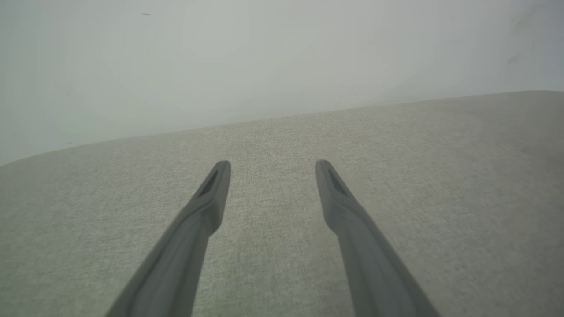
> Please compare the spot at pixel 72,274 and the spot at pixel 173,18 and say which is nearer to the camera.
spot at pixel 72,274
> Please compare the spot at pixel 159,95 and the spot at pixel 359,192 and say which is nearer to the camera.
spot at pixel 359,192
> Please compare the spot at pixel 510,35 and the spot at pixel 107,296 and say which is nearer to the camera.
spot at pixel 107,296
